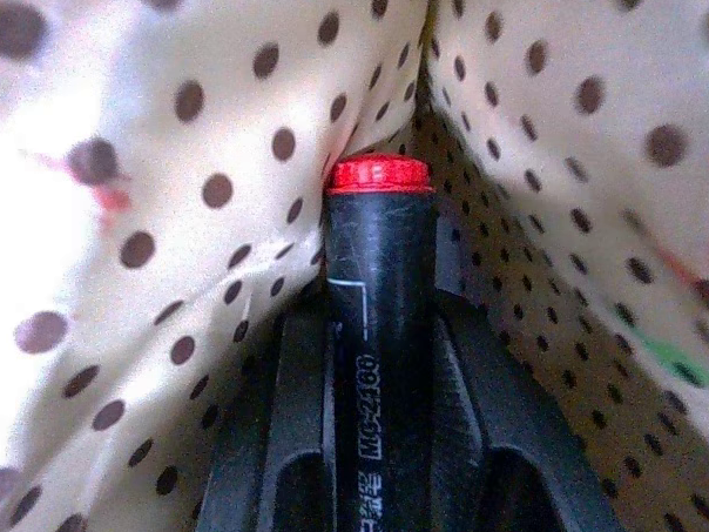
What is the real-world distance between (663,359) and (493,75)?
0.176ft

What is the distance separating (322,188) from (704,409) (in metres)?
0.070

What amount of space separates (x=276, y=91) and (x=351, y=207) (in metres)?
0.022

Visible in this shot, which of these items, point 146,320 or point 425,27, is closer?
point 146,320

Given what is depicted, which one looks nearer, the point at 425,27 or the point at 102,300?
the point at 102,300

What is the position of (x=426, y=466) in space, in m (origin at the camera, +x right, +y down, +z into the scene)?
(0.013, 0.035, 0.081)

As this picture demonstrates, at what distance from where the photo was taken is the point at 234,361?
0.080m

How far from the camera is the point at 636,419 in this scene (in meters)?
0.086

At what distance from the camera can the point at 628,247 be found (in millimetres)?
68

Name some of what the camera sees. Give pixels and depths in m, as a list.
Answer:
- marker [377,289]: 0.075 m

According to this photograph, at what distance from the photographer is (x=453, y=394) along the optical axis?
68 millimetres

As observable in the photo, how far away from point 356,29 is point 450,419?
60 mm

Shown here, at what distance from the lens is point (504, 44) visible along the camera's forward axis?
0.071 metres

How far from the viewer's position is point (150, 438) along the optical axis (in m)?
0.069

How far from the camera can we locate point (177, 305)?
63 mm

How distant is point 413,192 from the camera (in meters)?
0.075

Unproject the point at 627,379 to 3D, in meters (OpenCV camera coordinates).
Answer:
(0.050, 0.021, 0.085)
